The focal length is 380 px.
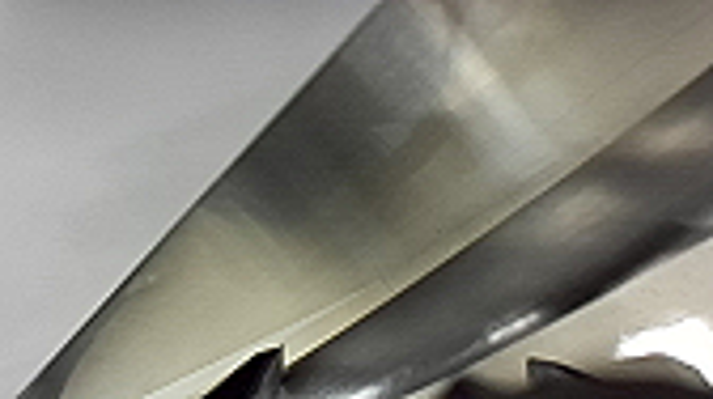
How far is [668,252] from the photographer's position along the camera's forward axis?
126 millimetres

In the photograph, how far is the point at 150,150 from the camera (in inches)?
3.89

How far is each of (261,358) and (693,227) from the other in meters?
0.145

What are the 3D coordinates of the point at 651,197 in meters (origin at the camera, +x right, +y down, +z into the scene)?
(0.095, 0.000, 0.123)

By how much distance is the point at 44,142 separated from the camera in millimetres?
95

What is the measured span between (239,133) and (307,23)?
0.112ft

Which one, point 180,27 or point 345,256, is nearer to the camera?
point 180,27

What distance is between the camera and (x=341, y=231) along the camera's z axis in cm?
14.9

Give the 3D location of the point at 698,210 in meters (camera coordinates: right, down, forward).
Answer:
(0.109, 0.004, 0.121)

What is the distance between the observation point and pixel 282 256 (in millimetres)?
157

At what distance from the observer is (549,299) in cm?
13.5

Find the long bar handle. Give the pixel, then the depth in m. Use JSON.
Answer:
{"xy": [553, 265], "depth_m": 0.134}

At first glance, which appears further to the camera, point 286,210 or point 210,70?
point 286,210

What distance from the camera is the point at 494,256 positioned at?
0.460 ft

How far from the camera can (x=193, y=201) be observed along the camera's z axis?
0.379ft

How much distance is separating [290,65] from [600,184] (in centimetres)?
10.8

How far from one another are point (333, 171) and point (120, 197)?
6.3 centimetres
